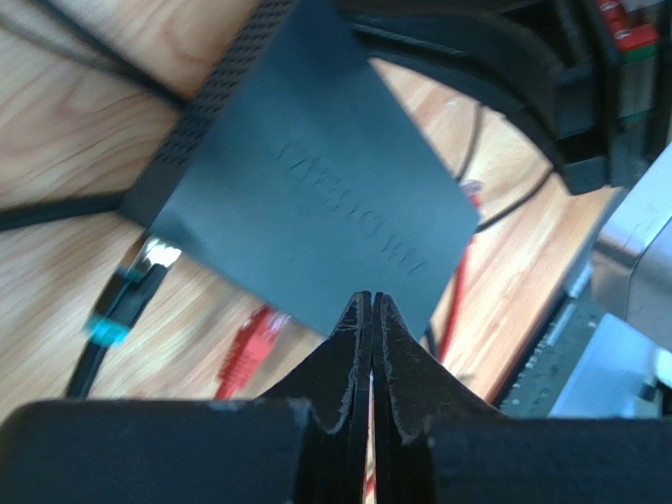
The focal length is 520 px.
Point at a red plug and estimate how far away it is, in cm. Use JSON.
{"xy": [246, 349], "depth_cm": 20.0}
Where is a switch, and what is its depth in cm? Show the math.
Location: (311, 202)
Opposite edges: (252, 294), (393, 95)
Size in the image = √((393 − 252)² + (294 − 95)²) = 244 px
True size ≈ 9.7 cm
Distance = focal length × true size / size in the image = 520 × 9.7 / 244 = 20.7 cm
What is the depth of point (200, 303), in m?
0.211
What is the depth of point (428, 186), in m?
0.247
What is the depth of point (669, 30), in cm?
12.0
